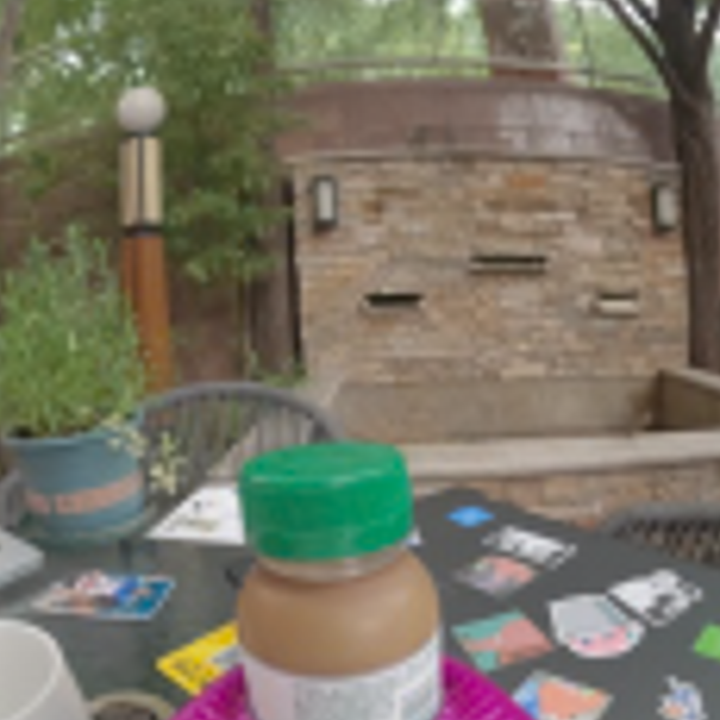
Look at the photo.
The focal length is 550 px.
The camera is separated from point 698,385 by 274 centimetres.
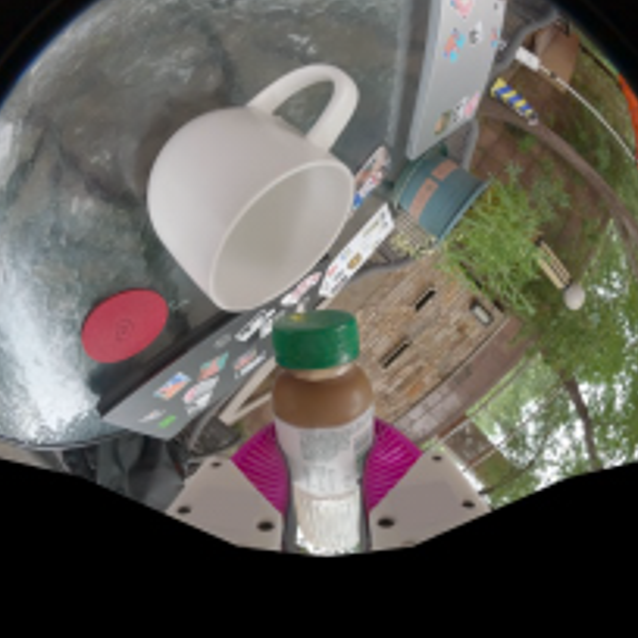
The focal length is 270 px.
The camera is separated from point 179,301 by 24 centimetres.
